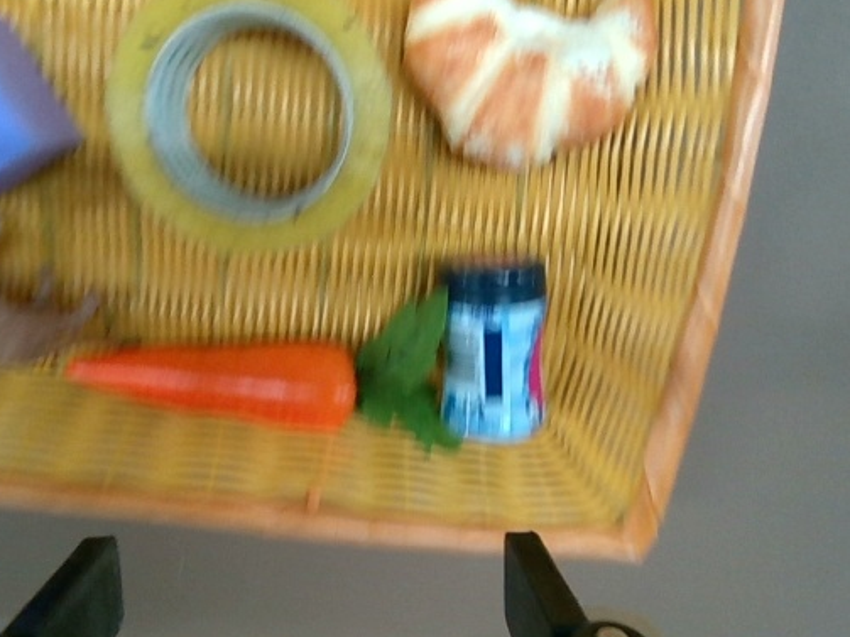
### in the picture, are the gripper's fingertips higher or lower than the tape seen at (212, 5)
Lower

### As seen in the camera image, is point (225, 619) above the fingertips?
No

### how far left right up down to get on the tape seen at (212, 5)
Left: 4.3 centimetres / up: 16.2 centimetres

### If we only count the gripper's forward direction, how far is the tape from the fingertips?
About 10.2 centimetres

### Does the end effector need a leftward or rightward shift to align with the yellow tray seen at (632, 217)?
Right

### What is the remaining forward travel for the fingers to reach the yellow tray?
About 13.6 centimetres

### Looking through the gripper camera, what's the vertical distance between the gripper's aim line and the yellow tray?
Up: 8.4 centimetres

